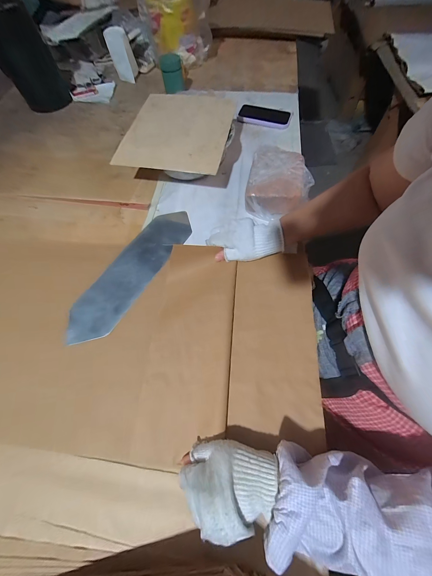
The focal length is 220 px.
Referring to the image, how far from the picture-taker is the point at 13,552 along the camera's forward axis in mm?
275

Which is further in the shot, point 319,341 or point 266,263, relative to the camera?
point 266,263

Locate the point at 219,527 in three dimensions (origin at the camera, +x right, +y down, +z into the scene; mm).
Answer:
(4, 260, 240)

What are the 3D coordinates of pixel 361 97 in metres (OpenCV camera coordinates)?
(0.993, -1.294, 1.502)

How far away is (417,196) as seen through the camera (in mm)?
206

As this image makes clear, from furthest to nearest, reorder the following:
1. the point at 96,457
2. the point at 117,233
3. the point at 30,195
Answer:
1. the point at 30,195
2. the point at 117,233
3. the point at 96,457

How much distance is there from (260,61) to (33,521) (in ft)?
4.424

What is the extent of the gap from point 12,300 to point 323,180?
1.776 meters

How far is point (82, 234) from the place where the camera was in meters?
0.506

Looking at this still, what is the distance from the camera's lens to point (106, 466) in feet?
1.020

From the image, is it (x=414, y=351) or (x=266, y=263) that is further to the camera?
(x=266, y=263)

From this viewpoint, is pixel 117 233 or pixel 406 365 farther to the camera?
pixel 117 233

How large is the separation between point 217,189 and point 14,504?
25.65 inches

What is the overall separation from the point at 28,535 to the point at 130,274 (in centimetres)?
38.6

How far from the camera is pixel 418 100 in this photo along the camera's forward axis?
88.5 centimetres

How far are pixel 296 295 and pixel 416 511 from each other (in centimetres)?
28.3

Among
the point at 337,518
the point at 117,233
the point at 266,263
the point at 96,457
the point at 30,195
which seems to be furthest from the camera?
the point at 30,195

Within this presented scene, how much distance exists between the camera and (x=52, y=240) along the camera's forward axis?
50.2 centimetres

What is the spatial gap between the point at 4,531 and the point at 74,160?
77.1 cm

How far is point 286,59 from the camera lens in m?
0.793

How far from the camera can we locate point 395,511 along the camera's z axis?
210 millimetres

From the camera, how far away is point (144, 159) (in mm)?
470

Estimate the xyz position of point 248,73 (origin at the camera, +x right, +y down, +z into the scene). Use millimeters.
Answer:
(122, -805, 829)
